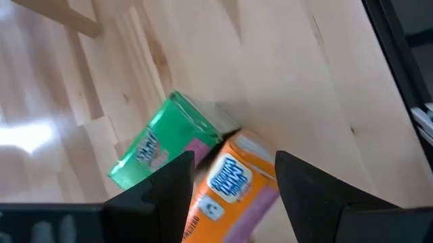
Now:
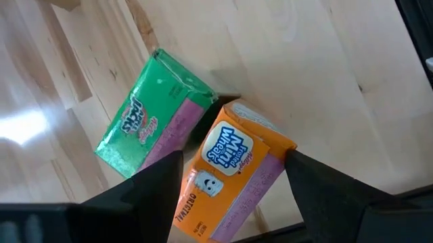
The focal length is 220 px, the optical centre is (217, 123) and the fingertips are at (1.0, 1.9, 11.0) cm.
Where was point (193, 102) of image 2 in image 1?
[200, 141]
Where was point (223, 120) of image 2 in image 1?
[227, 152]
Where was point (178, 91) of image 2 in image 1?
[189, 131]
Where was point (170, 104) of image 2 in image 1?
[181, 141]
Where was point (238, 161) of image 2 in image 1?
[238, 191]
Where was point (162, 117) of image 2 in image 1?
[173, 151]
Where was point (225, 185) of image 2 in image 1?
[225, 211]
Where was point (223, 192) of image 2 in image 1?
[223, 217]
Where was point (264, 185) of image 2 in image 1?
[260, 213]
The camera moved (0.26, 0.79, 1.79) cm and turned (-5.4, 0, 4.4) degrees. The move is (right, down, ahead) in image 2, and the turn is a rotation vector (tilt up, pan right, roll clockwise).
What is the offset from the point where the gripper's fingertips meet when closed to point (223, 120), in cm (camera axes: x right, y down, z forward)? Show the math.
Same point in image 1: (227, 152)
Lens distortion: small, but there's too little parallax to triangulate reliably
Depth ≈ 10.2 cm
Right of the camera = (x − centre x) × depth ÷ focal length = (223 − 217) × 10.2 ÷ 220 = 0.3 cm
Down from the camera = (y − centre y) × depth ÷ focal length = (120 − 123) × 10.2 ÷ 220 = -0.1 cm
From the fingertips = (right, down, depth) − fingertips = (0.3, -0.1, 10.2) − (1.0, 1.9, 11.0) = (-0.7, -2.0, -0.8) cm
Between the fingers? no
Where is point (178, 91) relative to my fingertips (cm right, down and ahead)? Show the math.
Same point in image 1: (189, 131)
Lens distortion: small, but there's too little parallax to triangulate reliably
Depth ≈ 10.9 cm
Right of the camera = (x − centre x) × depth ÷ focal length = (178 − 217) × 10.9 ÷ 220 = -1.9 cm
Down from the camera = (y − centre y) × depth ÷ focal length = (91 − 123) × 10.9 ÷ 220 = -1.6 cm
From the fingertips = (right, down, depth) − fingertips = (-1.9, -1.6, 10.9) − (1.0, 1.9, 11.0) = (-2.9, -3.5, -0.1) cm
Between the fingers? no
